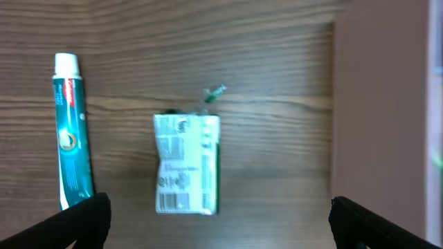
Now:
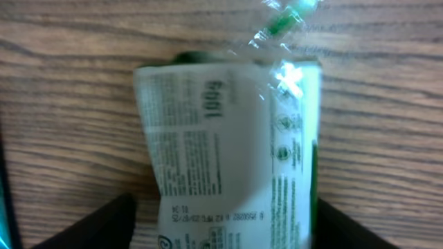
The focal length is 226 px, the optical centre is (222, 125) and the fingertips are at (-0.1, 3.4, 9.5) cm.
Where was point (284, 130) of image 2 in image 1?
[206, 138]
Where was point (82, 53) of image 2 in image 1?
[129, 108]
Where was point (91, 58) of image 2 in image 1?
[133, 110]
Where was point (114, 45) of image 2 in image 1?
[143, 104]
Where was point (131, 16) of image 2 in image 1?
[151, 92]
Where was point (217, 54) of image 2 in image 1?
[184, 110]
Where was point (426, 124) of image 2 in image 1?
[275, 128]
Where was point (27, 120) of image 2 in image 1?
[103, 138]
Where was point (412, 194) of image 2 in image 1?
[274, 158]
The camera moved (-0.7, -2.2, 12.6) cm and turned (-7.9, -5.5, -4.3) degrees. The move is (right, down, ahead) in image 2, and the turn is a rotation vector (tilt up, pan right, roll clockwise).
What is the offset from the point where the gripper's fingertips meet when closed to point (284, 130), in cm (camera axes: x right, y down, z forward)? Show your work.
Same point in image 1: (206, 138)
Lens distortion: too large to triangulate
Depth by eye ≈ 6.4 cm
Right of the camera = (x − centre x) × depth / focal length = (284 − 222) × 6.4 / 226 = 1.8 cm
Down from the camera = (y − centre y) × depth / focal length = (130 − 125) × 6.4 / 226 = 0.1 cm
From the fingertips = (right, down, depth) − fingertips = (1.8, 0.1, 6.4) − (-0.1, 3.4, 9.5) = (1.9, -3.3, -3.1) cm
Would closing now pinch that exact spot? no
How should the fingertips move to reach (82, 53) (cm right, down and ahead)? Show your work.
Same point in image 1: (129, 108)
Lens distortion: small
Without the rotation = (129, 108) rotated by (7.9, 5.5, 4.3) degrees = (154, 71)
Disparity in x = 154 − 82 = 72 px
Pixels from centre = 154 − 222 = -68 px
Depth = (focal length × move right − pixels from centre × move ahead) / disparity = (226 × (-0.7) − (-68) × 12.6) / 72 = (-158.2 − (-856.8)) / 72 = 698.6 / 72 = 9.7 cm
Right of the camera = (x − centre x) × depth / focal length = (82 − 222) × 9.7 / 226 = -6.0 cm
Down from the camera = (y − centre y) × depth / focal length = (53 − 125) × 9.7 / 226 = -3.1 cm
From the fingertips = (right, down, depth) − fingertips = (-6.0, -3.1, 9.7) − (-0.1, 3.4, 9.5) = (-5.9, -6.5, 0.2) cm
Would closing now pinch that exact spot? no
